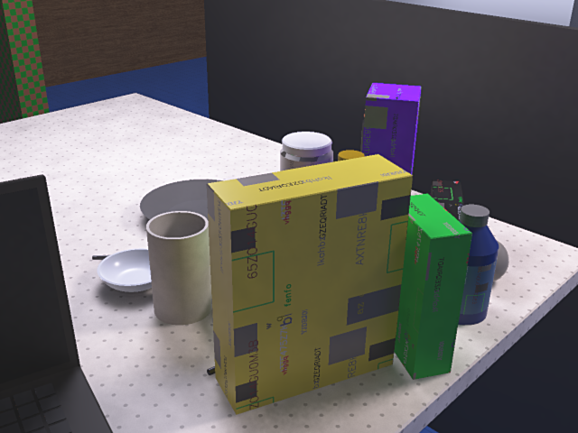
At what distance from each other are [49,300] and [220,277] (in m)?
0.172

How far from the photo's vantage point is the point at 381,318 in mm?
641

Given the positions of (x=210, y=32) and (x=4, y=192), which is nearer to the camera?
(x=4, y=192)

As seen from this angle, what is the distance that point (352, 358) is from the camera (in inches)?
25.46

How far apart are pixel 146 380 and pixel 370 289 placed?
24.0 cm

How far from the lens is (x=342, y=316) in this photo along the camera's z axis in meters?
0.617

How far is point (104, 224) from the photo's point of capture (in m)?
0.950

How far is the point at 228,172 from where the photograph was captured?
1127 millimetres

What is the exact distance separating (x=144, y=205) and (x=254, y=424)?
17.78 inches

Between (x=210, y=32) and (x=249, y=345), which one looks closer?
(x=249, y=345)

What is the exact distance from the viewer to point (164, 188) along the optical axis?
101.4 centimetres

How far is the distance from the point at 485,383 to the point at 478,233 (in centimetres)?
79.0

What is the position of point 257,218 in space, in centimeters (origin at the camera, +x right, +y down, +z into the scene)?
(-2.5, 0.2, 52.9)

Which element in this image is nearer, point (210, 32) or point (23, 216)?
point (23, 216)

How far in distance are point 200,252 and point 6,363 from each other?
0.216m

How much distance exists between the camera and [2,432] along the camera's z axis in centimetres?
57.0

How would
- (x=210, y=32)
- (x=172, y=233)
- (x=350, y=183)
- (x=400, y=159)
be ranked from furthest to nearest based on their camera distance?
1. (x=210, y=32)
2. (x=400, y=159)
3. (x=172, y=233)
4. (x=350, y=183)

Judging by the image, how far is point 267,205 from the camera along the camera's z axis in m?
0.528

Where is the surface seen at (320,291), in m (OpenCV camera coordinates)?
(0.028, 0.068, 0.592)

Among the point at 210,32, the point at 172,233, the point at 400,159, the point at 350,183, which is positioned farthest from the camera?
the point at 210,32

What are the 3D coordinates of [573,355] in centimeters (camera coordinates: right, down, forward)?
(52.8, 25.9, 121.9)

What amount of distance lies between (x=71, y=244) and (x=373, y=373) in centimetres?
46.2

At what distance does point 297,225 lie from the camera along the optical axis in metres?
0.549
